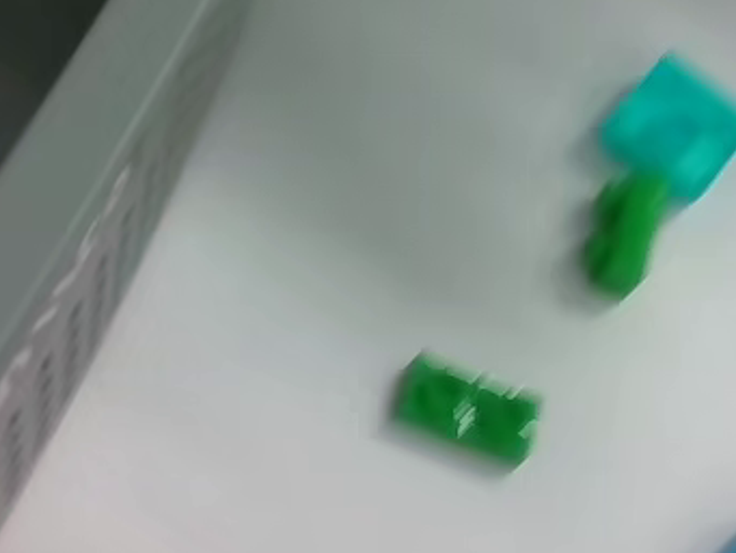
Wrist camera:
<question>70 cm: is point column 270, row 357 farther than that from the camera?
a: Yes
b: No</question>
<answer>b</answer>
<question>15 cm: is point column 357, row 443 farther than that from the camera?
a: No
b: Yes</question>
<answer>b</answer>
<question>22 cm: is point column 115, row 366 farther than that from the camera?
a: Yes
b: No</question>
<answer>a</answer>
